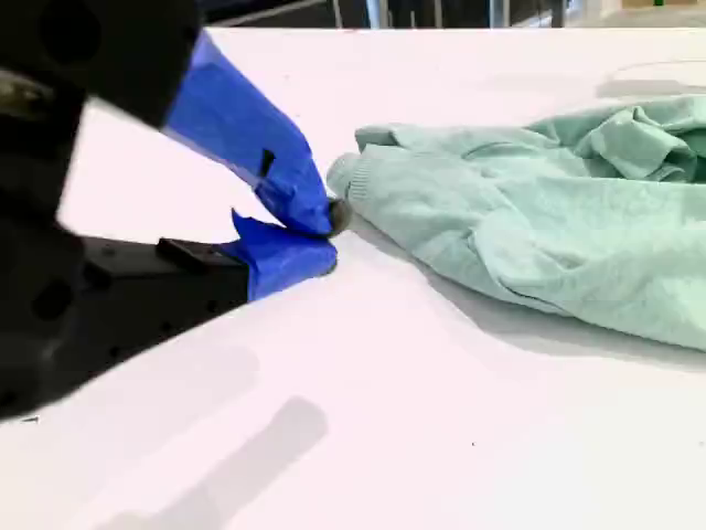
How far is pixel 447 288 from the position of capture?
0.565 ft

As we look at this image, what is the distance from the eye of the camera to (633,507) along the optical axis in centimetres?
10.2

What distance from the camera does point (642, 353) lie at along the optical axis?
0.445 ft

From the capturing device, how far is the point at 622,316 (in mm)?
138
